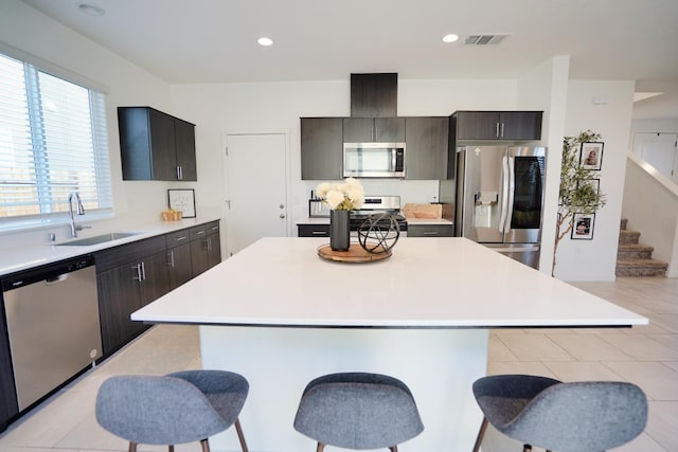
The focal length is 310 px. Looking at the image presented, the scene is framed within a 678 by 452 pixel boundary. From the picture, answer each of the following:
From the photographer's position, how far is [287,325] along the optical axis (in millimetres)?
1013

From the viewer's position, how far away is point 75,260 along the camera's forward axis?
2.09 meters

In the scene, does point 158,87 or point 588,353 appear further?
point 158,87

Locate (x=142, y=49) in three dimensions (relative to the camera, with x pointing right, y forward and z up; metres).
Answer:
(-1.96, 3.11, 1.76)

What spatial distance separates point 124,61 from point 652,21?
16.3ft

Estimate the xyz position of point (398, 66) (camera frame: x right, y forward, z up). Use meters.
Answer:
(0.69, 3.62, 1.85)

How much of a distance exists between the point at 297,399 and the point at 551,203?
349cm

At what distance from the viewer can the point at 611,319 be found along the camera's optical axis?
39.9 inches

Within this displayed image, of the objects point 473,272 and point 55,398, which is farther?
point 55,398

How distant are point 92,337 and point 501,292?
268 cm

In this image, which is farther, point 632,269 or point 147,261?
point 632,269

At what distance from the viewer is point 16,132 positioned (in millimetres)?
2301

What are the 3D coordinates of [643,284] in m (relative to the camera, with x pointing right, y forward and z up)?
(4.11, 4.22, -0.79)

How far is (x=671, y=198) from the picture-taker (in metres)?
4.56

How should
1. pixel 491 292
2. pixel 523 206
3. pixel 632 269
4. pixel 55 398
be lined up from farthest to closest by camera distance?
1. pixel 632 269
2. pixel 523 206
3. pixel 55 398
4. pixel 491 292

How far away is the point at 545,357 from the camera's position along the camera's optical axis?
244 centimetres

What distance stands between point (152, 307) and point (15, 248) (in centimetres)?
199

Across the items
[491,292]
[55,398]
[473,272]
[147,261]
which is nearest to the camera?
[491,292]

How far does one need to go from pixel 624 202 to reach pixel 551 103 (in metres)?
3.25

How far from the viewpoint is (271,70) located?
3740 mm

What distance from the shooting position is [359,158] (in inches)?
153

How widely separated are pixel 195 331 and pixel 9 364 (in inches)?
52.2

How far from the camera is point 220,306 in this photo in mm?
1130
